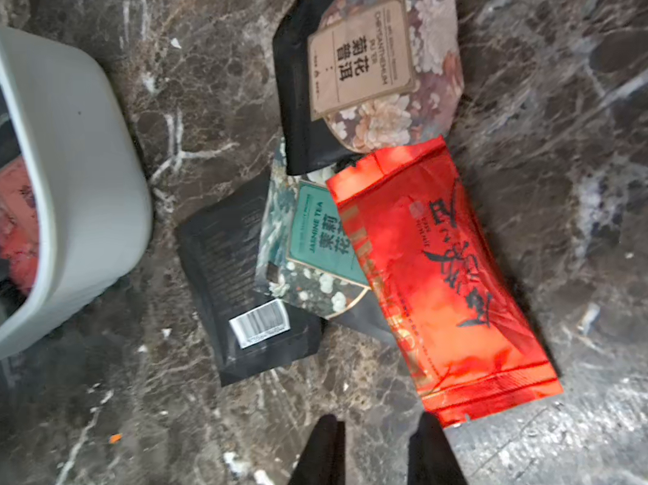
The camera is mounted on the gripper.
If we drive the gripper forward 10 cm, do the fingertips go past the point where they'd be even with the salmon tea bag located at (476, 358)? Reply YES or NO.
Answer: YES
The salmon tea bag located at (476, 358) stays put; if you carried the barcode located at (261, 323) there, would you move it right or left across the image?
Answer: Right
